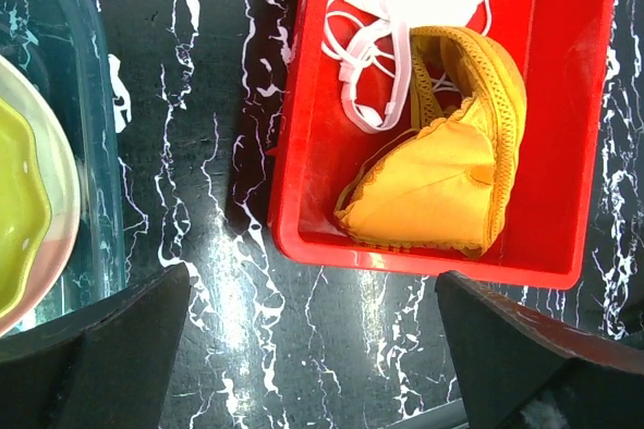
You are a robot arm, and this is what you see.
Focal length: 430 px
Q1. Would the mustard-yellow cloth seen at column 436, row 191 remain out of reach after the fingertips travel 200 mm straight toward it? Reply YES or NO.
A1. YES

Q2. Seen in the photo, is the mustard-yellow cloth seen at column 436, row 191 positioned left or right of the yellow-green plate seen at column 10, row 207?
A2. right

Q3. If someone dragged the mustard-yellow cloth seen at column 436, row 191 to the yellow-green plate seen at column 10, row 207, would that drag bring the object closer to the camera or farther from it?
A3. closer

